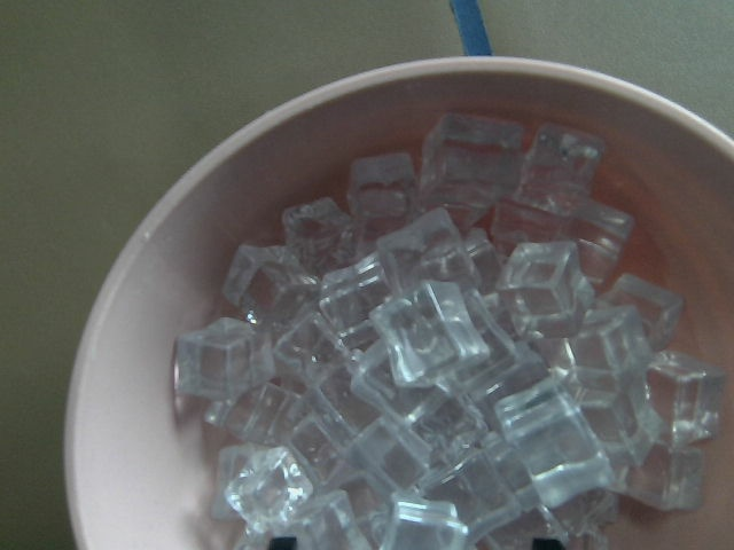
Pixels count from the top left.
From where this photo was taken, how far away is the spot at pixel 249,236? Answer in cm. Approximately 17.1 centimeters.
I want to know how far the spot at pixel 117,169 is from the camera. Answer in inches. Looks like 8.7 inches.
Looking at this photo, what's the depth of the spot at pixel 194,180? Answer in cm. About 12.3 centimeters from the camera.
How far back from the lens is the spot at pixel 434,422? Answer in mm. 168 millimeters.
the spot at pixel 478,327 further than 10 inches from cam No.
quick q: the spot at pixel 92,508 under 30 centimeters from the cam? Yes.
